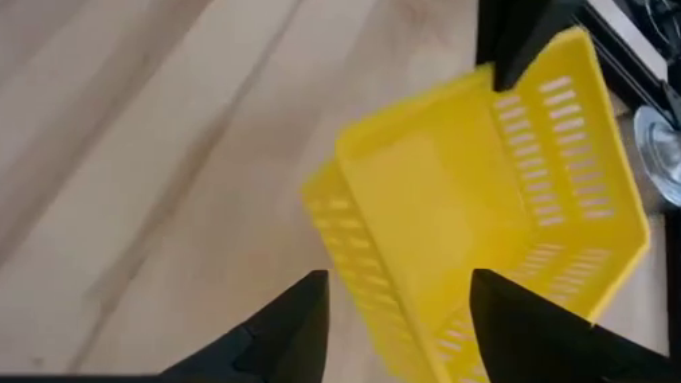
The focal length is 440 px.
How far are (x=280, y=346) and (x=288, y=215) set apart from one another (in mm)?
200

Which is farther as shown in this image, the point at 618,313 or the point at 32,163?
the point at 618,313

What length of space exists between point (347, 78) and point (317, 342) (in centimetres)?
26.1

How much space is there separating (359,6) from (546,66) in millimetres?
190

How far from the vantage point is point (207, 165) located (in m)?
0.248

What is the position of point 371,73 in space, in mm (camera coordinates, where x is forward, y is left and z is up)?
(337, -24, 90)

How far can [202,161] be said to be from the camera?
248 millimetres

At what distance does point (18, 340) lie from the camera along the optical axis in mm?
183

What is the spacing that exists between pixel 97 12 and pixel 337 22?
0.528 feet

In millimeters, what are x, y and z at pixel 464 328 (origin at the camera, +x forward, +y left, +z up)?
(208, -61, -67)

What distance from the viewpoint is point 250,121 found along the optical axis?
0.271m

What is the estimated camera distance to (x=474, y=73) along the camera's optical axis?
153 mm

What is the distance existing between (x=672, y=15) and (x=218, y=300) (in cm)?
374.5

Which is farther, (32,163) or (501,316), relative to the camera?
(32,163)

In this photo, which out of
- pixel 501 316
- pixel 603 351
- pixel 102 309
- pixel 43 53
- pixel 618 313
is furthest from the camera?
pixel 618 313

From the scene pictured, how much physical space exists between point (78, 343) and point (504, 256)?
215 millimetres

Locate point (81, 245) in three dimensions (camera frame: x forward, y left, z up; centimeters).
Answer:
(20.6, 12.1, -2.5)

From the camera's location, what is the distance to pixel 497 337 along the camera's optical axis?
8.6 cm

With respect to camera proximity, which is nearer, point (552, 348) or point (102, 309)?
point (552, 348)

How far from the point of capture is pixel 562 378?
0.064 metres

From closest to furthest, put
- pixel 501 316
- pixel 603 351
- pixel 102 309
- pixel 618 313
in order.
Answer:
pixel 603 351 → pixel 501 316 → pixel 102 309 → pixel 618 313

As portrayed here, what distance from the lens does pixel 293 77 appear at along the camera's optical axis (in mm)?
298

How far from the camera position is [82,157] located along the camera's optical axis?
21.8cm
